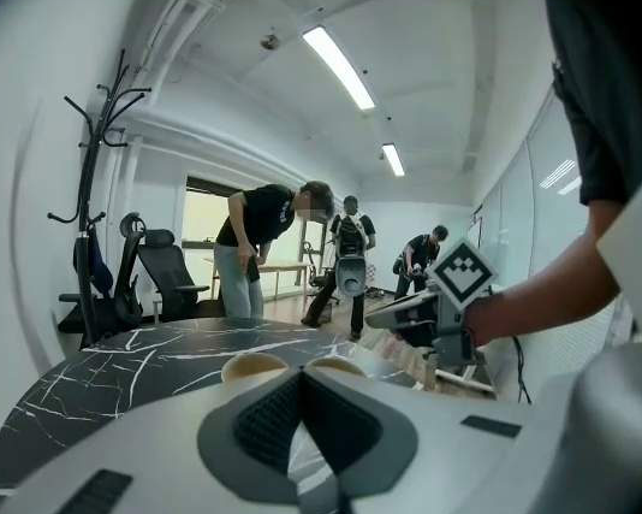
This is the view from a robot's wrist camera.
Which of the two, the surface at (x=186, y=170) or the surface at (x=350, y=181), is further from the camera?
The surface at (x=350, y=181)
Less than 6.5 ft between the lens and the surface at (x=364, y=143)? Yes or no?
No
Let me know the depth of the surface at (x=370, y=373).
1.2 ft
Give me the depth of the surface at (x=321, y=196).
3.9 ft
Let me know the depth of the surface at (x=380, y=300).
13.2 ft
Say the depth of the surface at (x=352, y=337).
6.8 ft
